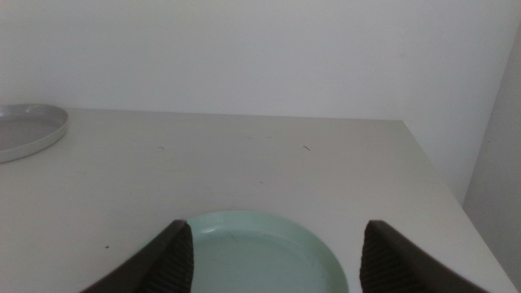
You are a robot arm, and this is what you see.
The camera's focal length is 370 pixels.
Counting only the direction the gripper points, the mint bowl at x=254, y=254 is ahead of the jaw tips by 7 inches.
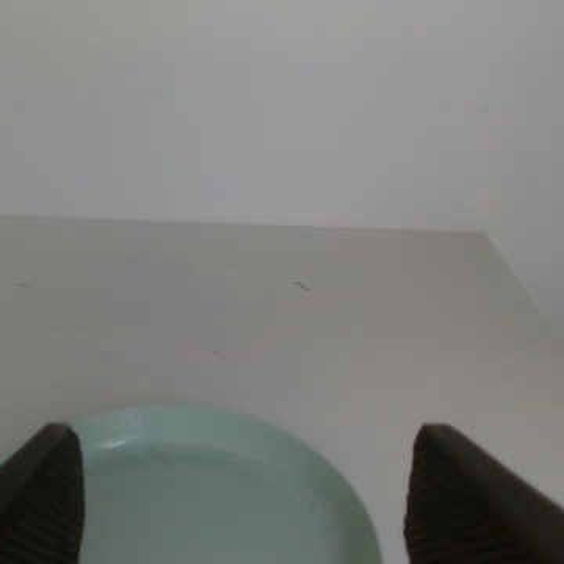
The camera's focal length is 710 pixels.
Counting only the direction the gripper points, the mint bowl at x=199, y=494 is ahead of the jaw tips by 7 inches.
